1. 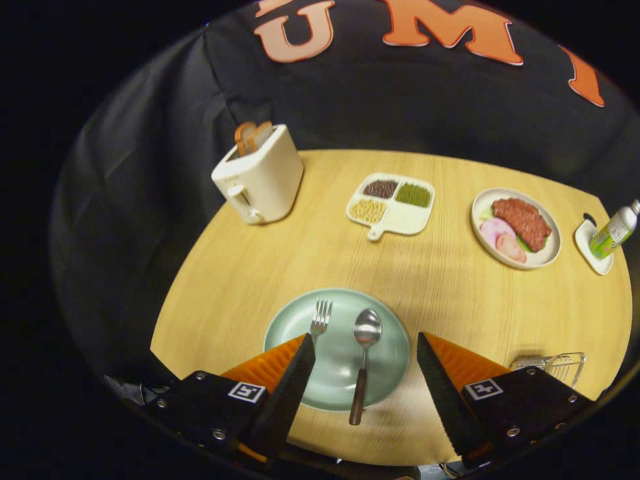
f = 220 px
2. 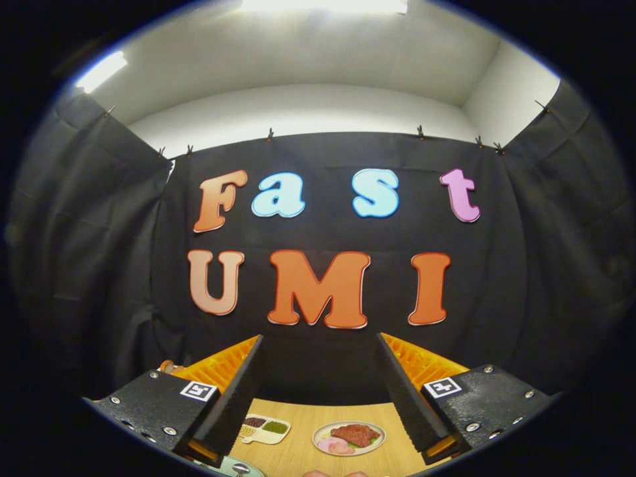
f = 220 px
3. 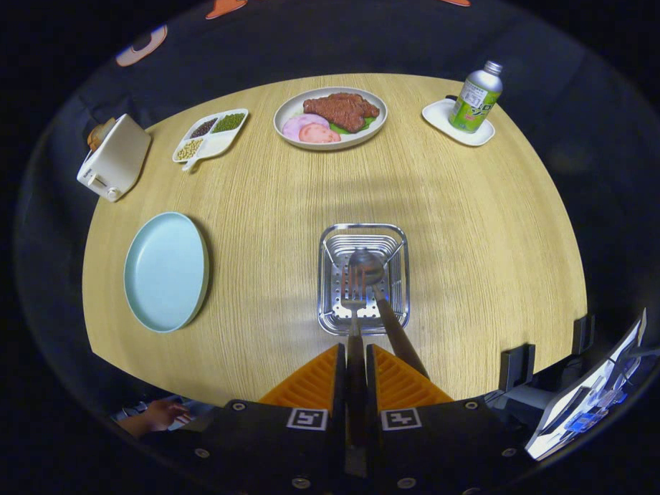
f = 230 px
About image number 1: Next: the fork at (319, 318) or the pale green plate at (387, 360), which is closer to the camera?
pale green plate
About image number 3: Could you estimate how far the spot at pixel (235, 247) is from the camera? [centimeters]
31.7
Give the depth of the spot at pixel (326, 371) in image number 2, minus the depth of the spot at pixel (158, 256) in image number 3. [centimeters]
35.0
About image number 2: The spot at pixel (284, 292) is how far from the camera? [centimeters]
77.1
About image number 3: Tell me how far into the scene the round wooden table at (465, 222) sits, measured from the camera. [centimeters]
29.3
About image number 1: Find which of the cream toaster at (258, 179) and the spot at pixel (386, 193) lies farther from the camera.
spot at pixel (386, 193)
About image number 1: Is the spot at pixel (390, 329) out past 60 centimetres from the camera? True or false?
false
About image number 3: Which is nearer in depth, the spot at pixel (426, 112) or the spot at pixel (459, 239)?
spot at pixel (459, 239)
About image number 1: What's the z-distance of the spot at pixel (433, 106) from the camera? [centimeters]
43.4
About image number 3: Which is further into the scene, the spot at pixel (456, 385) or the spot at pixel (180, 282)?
spot at pixel (180, 282)
